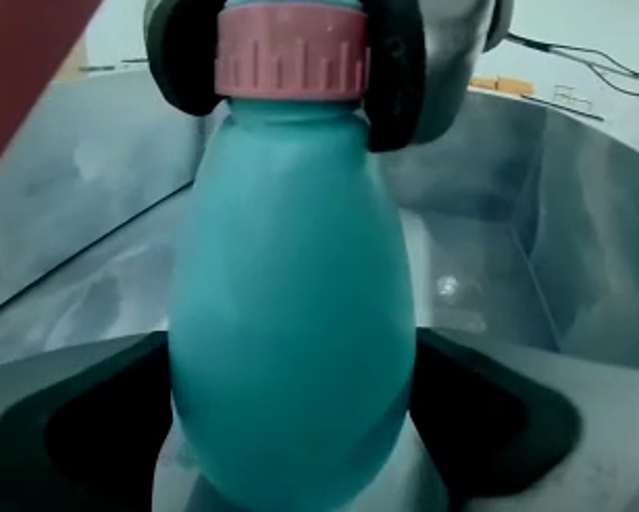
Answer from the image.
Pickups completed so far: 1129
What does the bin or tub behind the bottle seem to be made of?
Grey metal, by the look of it
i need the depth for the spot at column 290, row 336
Approximately 5.9cm
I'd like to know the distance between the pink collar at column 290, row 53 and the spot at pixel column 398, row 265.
Approximately 4.6cm
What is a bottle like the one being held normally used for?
It's normally used for holding liquid.
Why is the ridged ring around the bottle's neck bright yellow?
The ridged ring isn't yellow; it's a dull pink.
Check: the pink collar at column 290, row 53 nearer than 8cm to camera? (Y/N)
Y
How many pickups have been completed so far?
1129 pickups
